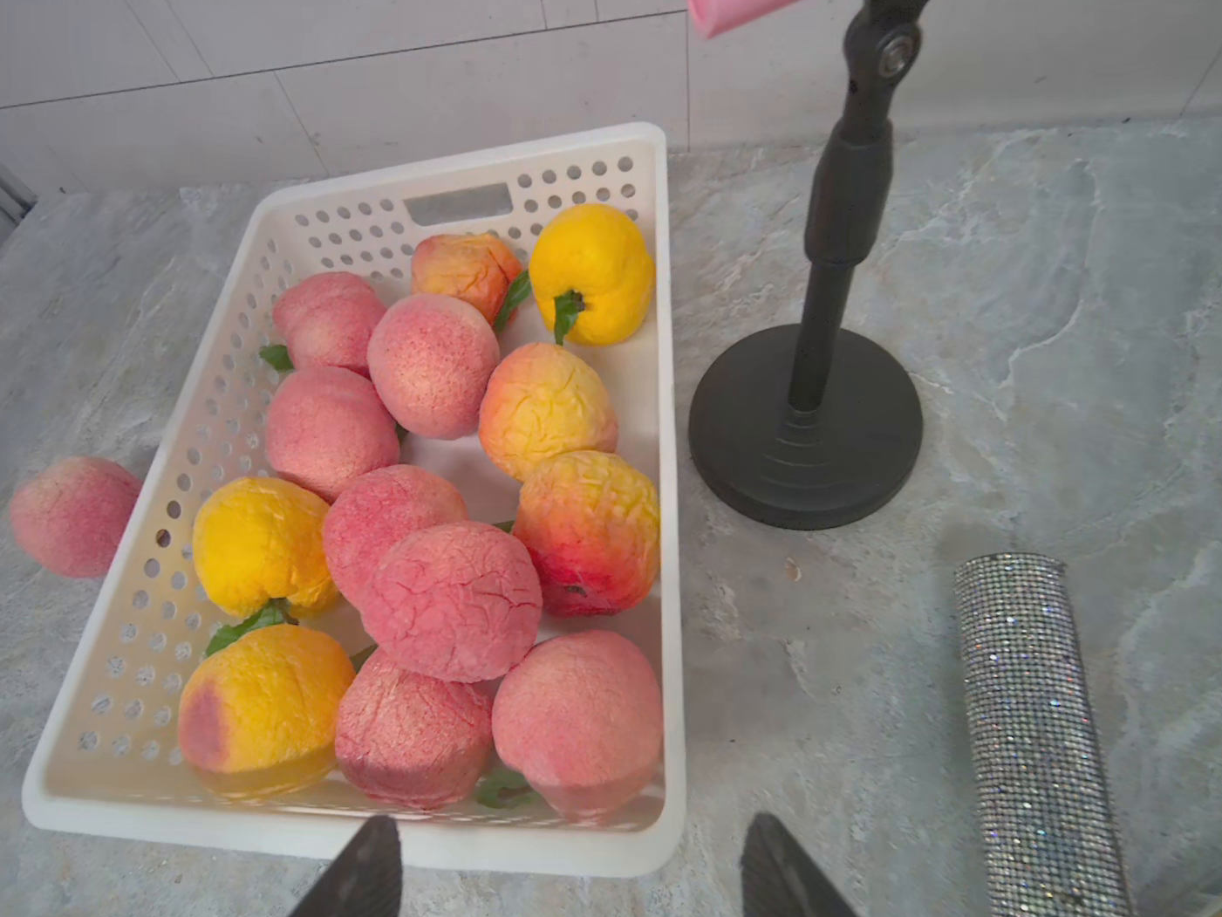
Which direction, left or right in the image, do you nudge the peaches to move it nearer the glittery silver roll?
right
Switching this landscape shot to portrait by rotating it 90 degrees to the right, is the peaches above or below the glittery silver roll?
above
